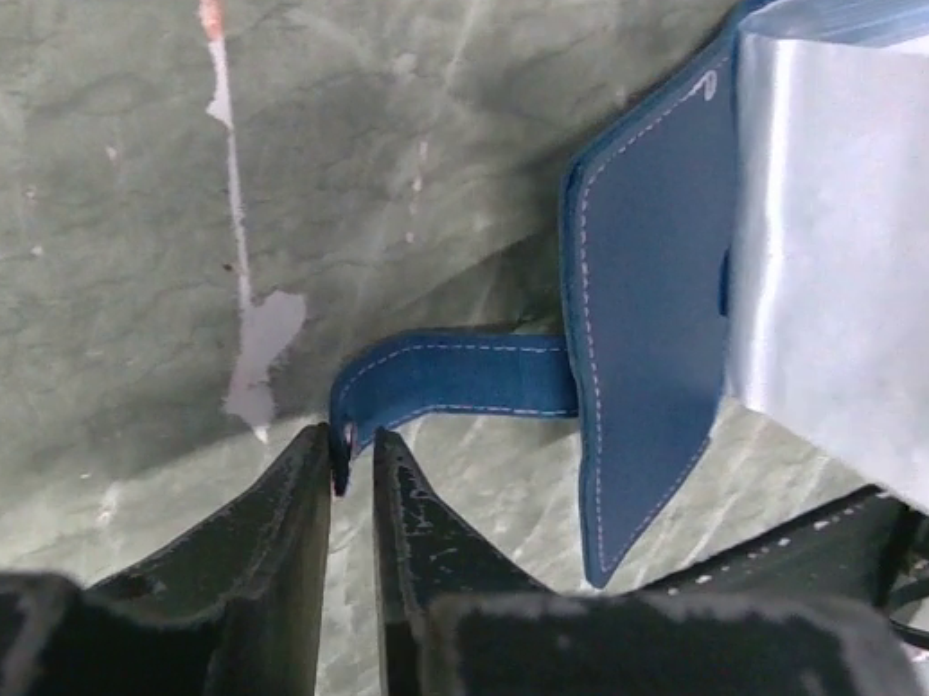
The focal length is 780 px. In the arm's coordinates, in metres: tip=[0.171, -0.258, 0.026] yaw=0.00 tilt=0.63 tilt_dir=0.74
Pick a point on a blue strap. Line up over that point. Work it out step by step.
Blue strap: at (468, 374)
Where the gripper would land: (322, 408)
Offset right in the image ≈ 0.029 m
Offset up in the image ≈ 0.006 m
Image right, in the arm's axes = (cos(yaw), sin(yaw)) = (cos(0.00), sin(0.00)) = (1.000, 0.000)
Image up, in the arm's axes = (-sin(yaw), cos(yaw)) = (0.000, 1.000)
Move = offset right × image right + offset up × image up = 0.029 × (1.000, 0.000) + 0.006 × (0.000, 1.000) = (0.029, 0.006) m
Target = tip + move = (0.171, -0.258) + (0.029, 0.006) = (0.200, -0.252) m
Distance to move = √(0.029² + 0.006²) = 0.030 m
Lined up before the move (within 0.02 m)? 0.030 ≥ 0.02, so no
